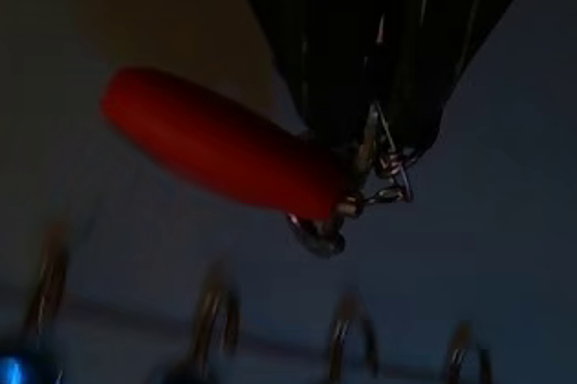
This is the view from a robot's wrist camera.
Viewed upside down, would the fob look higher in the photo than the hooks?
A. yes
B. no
B. no
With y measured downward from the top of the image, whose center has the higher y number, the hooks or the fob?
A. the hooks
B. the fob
A. the hooks
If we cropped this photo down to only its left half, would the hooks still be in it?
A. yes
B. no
A. yes
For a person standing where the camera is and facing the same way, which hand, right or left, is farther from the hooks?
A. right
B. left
A. right
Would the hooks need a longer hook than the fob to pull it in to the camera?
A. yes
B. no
A. yes
